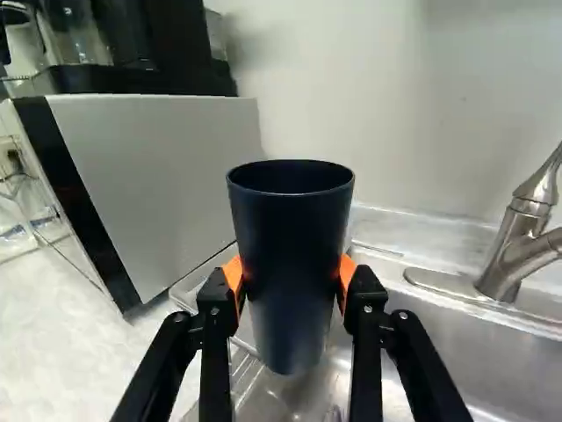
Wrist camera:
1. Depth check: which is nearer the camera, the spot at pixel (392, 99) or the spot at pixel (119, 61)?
The spot at pixel (119, 61) is closer to the camera.
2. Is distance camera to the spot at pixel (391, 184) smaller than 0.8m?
Yep
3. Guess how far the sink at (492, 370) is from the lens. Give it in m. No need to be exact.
Looks like 0.33m.
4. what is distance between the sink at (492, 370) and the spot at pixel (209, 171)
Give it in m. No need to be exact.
roughly 0.59m
